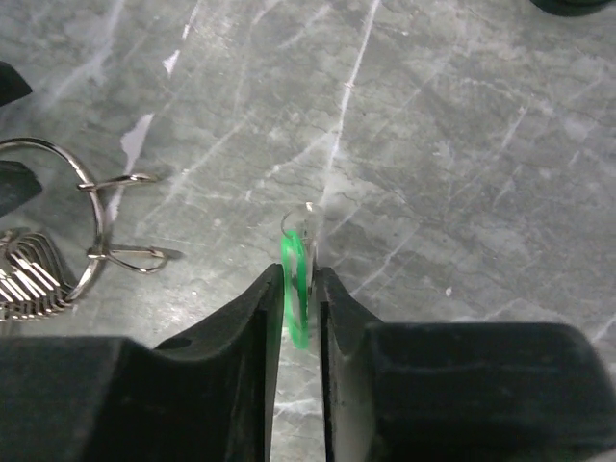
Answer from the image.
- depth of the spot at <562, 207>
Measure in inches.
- About 5.6 inches from the camera.
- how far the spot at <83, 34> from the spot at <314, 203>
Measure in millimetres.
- Estimated: 129 millimetres.
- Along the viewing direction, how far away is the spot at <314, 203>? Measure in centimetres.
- Its depth is about 15.6 centimetres.
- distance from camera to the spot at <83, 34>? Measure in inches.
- About 6.6 inches from the camera.
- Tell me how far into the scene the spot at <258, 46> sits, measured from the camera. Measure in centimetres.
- Roughly 15.6 centimetres from the viewpoint.
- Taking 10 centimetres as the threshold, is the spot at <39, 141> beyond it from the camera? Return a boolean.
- True
